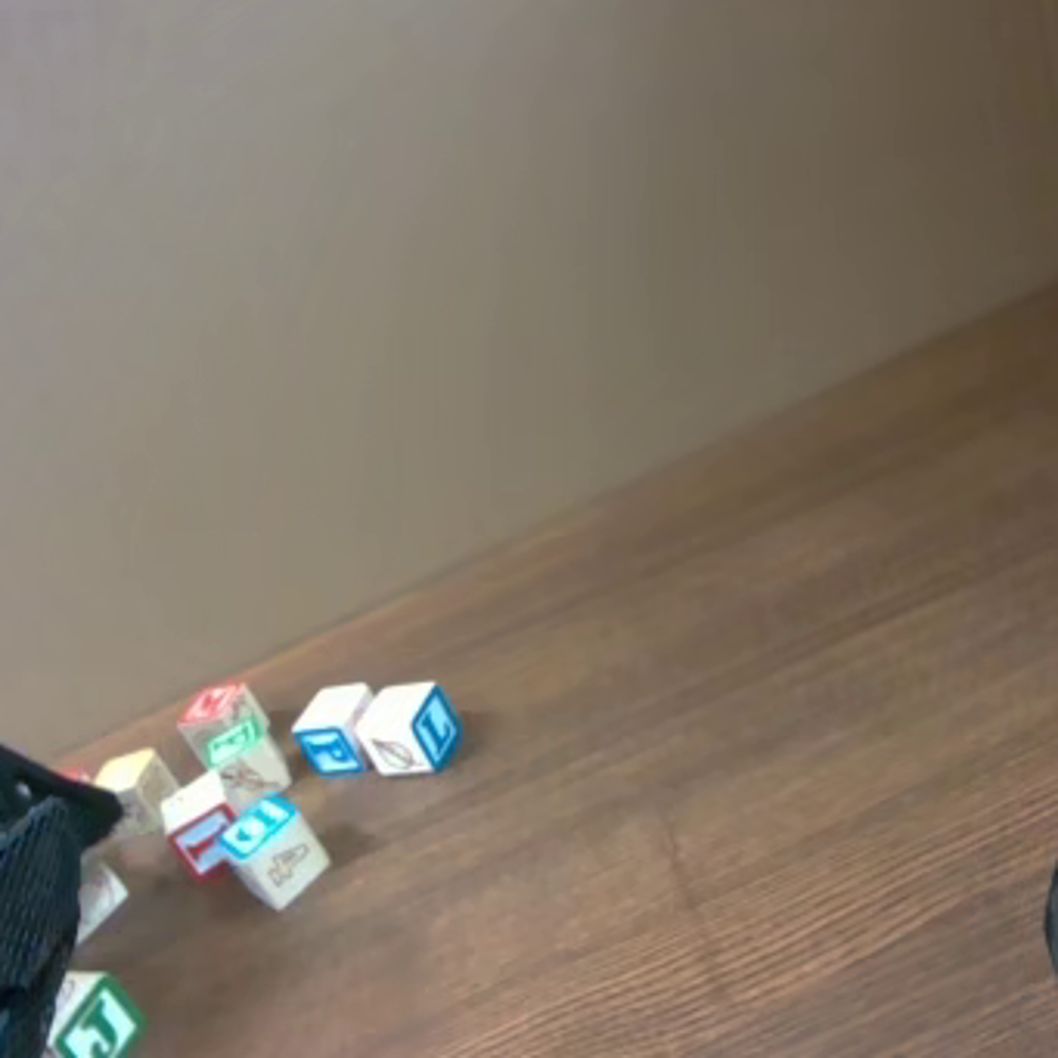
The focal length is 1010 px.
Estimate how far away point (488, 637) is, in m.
0.549
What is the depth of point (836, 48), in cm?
59.9
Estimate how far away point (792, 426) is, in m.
0.639
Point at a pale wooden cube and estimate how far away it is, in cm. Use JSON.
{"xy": [274, 851], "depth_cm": 41.0}
